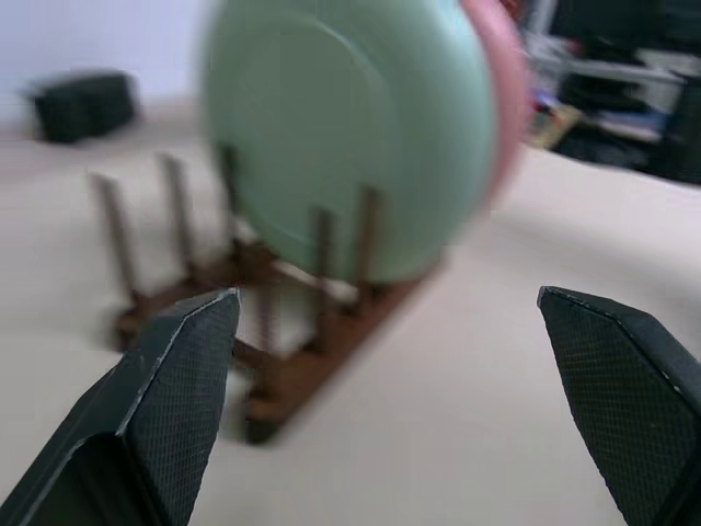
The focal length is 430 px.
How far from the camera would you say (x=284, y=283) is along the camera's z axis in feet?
0.988

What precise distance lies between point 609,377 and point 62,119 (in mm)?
563

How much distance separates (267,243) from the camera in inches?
10.95

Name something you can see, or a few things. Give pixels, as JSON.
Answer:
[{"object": "rack", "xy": [273, 329]}]

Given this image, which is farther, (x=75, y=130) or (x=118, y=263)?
(x=75, y=130)

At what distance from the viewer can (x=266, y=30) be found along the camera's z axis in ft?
0.678

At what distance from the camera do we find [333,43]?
190mm

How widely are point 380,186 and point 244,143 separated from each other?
0.089m

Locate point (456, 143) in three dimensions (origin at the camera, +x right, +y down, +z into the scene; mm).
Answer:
(46, -52, 185)

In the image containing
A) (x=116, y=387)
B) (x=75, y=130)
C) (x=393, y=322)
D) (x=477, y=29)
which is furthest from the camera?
(x=75, y=130)

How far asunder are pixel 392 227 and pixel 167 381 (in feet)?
0.533

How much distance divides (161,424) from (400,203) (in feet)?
0.531

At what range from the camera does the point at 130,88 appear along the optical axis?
1.802 ft

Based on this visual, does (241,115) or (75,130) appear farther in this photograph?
(75,130)

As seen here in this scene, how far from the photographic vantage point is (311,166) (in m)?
0.228

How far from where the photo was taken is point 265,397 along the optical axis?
0.619ft

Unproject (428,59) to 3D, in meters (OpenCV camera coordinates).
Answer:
(0.032, -0.083, 0.174)

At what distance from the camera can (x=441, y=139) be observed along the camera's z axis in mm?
186
